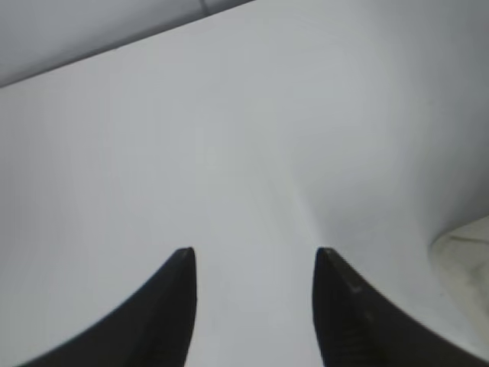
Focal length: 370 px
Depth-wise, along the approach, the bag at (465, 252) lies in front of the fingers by 230mm.
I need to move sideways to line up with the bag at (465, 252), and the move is 219mm to the right.
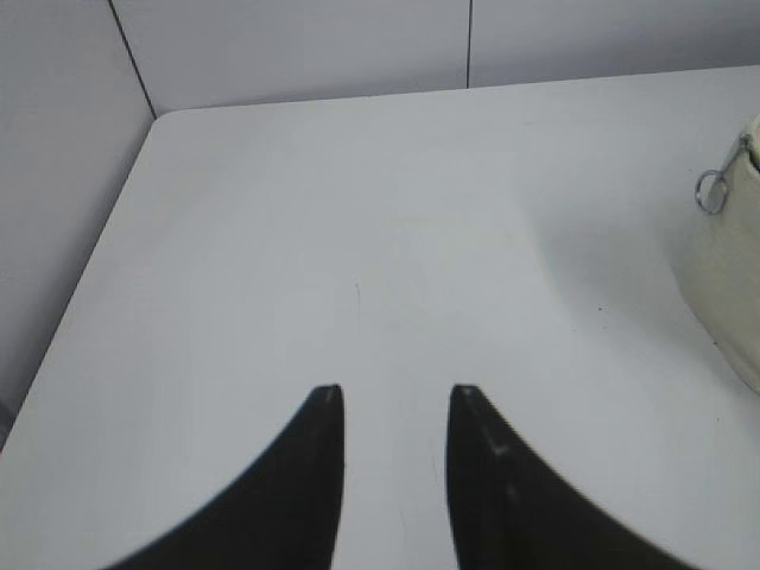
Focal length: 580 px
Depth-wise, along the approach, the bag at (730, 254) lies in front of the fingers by 262mm.
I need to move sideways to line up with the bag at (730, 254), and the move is 223mm to the right.
